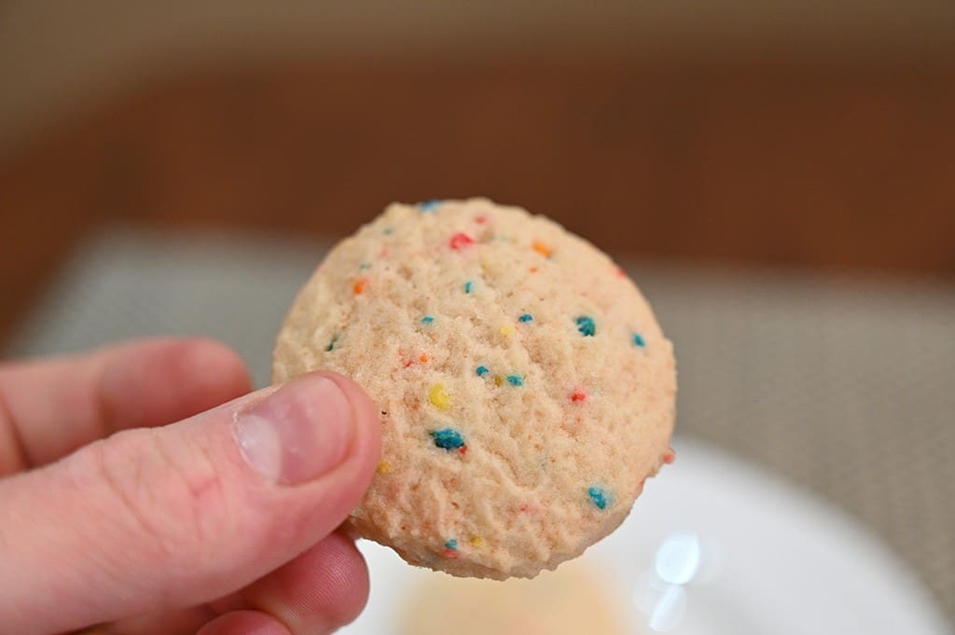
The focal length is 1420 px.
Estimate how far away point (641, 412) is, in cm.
19.7
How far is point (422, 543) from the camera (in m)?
0.187
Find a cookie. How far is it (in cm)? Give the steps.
Position in the image: (488, 382)
Endpoints: (367, 225), (605, 533)
Size in pixels = sqrt((605 - 367)^2 + (533 - 225)^2) = 389 px
Actual size ≈ 5.3 cm
Depth = focal length * actual size / size in pixels = 1420 * 5.3 / 389 = 19.3 cm
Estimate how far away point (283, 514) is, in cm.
18.3
